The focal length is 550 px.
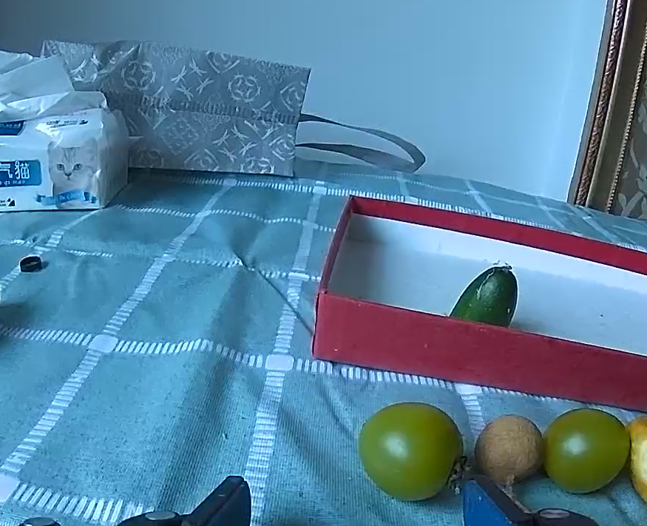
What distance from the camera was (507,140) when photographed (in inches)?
32.45

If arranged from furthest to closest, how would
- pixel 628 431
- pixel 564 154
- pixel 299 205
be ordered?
1. pixel 564 154
2. pixel 299 205
3. pixel 628 431

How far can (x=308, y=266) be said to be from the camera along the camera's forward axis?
1.210 ft

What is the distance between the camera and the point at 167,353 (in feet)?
0.814

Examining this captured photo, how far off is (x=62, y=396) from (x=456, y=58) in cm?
74.9

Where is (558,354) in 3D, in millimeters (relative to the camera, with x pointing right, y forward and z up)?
(108, 237, -40)

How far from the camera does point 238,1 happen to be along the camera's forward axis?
0.771m

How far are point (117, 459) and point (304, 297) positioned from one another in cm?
16.5

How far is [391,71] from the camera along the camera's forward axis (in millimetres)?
799

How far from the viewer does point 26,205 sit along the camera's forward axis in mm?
423

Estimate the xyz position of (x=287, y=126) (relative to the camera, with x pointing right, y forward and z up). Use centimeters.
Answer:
(-3.8, 56.7, 14.3)

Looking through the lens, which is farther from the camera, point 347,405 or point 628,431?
point 347,405

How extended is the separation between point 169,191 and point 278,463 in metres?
0.370

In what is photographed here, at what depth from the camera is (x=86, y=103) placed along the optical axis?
1.412 ft

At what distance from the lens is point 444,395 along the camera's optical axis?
24.4 cm

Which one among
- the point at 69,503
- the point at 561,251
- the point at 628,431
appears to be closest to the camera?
the point at 69,503

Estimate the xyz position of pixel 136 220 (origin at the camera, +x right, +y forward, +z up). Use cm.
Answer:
(-14.4, 41.2, 3.6)

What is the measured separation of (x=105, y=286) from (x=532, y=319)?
26.1cm

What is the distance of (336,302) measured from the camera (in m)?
0.245

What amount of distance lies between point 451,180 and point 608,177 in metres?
0.278

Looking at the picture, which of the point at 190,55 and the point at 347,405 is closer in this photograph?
the point at 347,405

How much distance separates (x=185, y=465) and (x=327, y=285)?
0.116 meters

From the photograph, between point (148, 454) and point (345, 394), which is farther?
point (345, 394)
